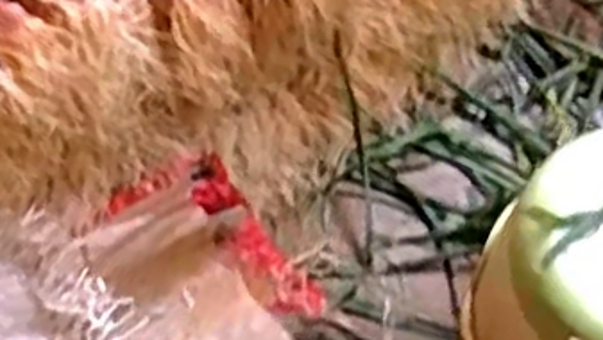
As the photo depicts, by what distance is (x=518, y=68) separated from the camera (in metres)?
1.27

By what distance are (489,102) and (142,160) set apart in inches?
16.58

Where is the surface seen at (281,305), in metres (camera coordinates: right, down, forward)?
(-0.019, 0.132, 1.096)

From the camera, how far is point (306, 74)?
115.7 cm

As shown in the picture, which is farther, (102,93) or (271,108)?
(271,108)

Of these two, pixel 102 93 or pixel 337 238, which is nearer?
pixel 102 93

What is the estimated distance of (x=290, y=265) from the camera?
3.665 ft

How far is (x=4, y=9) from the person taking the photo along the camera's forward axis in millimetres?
867

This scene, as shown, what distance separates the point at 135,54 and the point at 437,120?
39.3 centimetres

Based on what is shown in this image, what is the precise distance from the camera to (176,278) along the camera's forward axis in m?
1.05

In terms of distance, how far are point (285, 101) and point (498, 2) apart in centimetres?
30.4

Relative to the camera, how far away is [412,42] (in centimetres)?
119.5

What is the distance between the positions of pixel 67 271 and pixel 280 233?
264 millimetres

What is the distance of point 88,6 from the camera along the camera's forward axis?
2.883 ft

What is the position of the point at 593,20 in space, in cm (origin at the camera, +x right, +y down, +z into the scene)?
(33.2, -17.0, 127.9)

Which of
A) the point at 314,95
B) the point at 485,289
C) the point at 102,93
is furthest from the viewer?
the point at 314,95

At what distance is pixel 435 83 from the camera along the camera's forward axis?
4.102 feet

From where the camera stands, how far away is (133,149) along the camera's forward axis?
102.2 centimetres

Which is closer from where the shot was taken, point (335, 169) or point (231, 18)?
point (231, 18)

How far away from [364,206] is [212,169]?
0.19m

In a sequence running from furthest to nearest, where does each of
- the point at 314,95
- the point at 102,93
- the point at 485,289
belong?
the point at 314,95 > the point at 485,289 > the point at 102,93

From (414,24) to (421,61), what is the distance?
2.12 inches

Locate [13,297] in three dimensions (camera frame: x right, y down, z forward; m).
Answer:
(-0.241, 0.107, 0.948)
